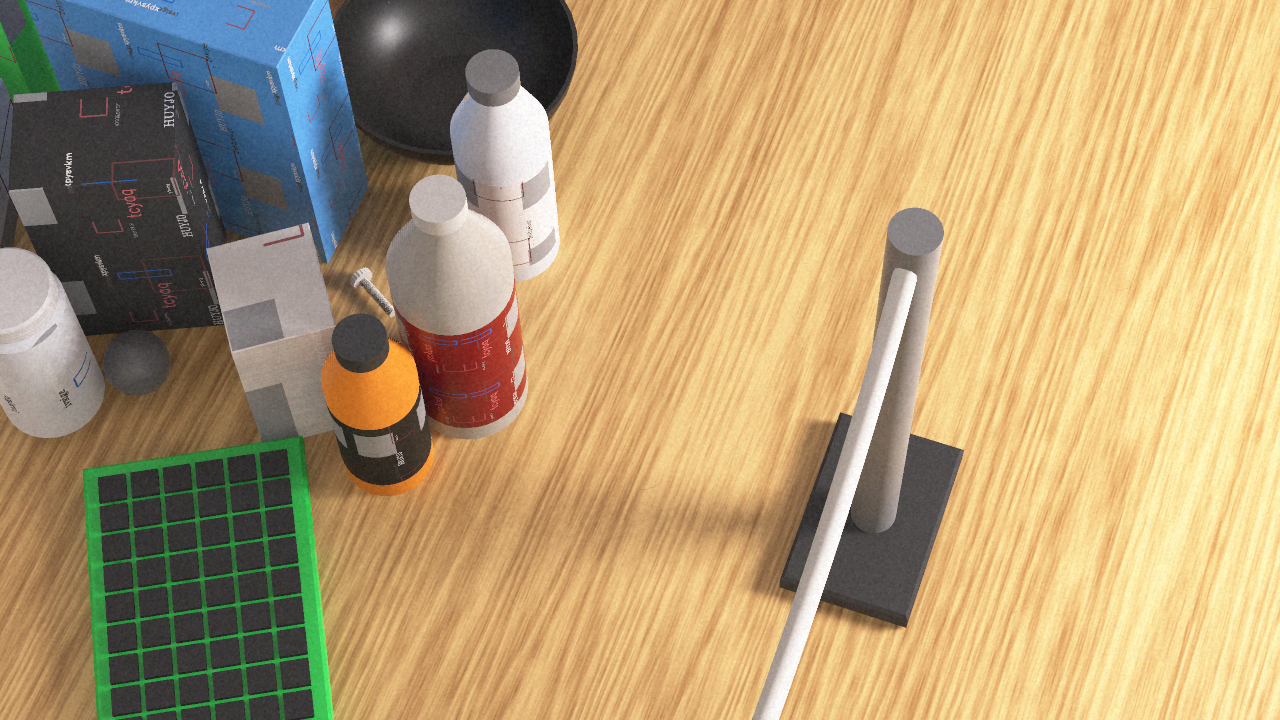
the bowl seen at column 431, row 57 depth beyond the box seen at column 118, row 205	0.7 ft.
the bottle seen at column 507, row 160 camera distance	4.6 ft.
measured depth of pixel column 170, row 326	4.9 ft.
